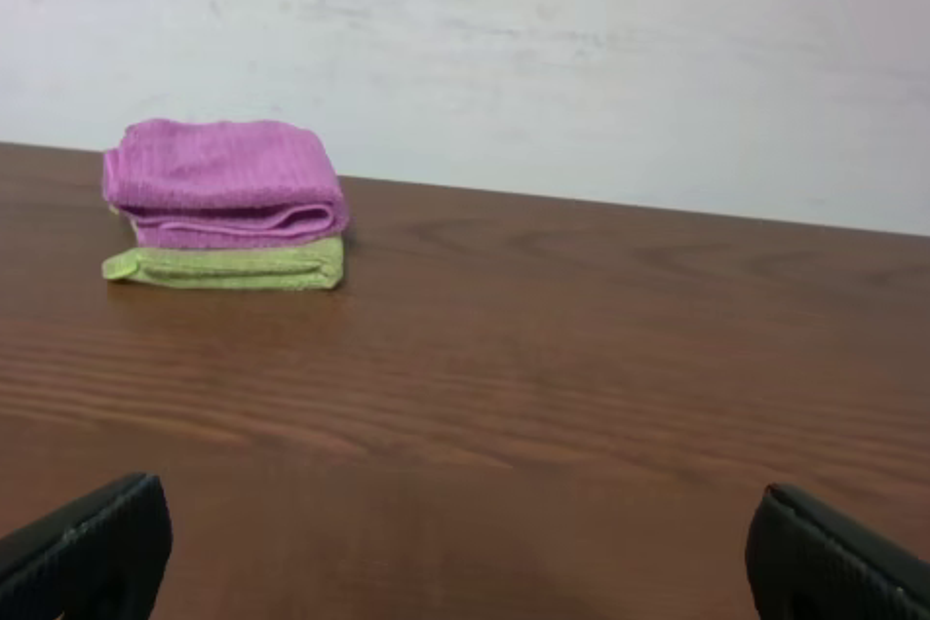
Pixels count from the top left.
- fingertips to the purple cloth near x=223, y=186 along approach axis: 344 mm
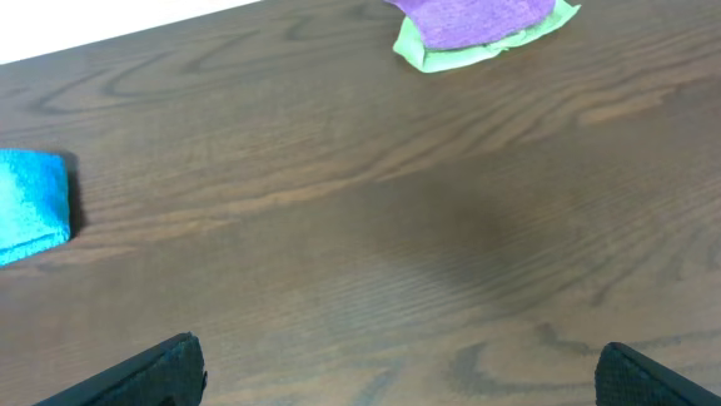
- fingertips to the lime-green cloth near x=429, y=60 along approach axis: 441 mm
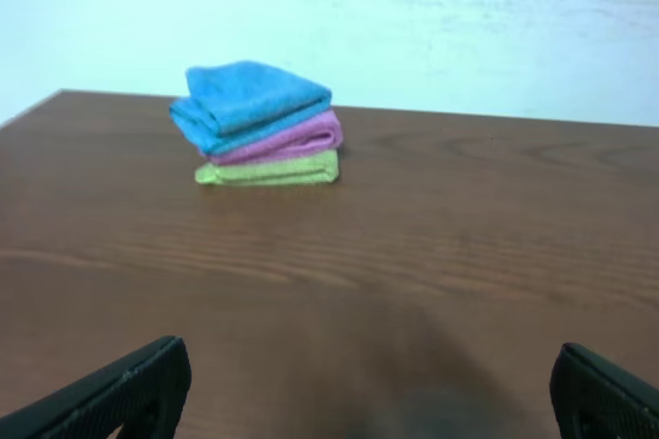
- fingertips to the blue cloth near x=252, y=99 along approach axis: 366 mm
